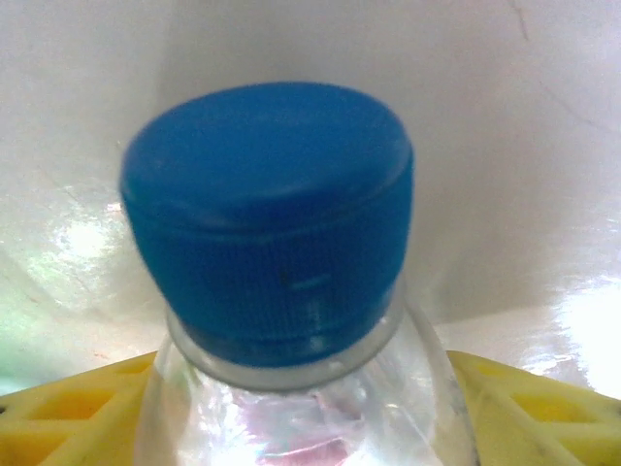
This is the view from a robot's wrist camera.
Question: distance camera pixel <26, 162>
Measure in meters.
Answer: 0.070

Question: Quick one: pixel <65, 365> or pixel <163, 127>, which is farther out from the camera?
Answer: pixel <65, 365>

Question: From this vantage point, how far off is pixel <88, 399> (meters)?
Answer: 0.072

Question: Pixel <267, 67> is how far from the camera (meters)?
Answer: 0.061

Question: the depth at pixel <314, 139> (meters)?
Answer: 0.061

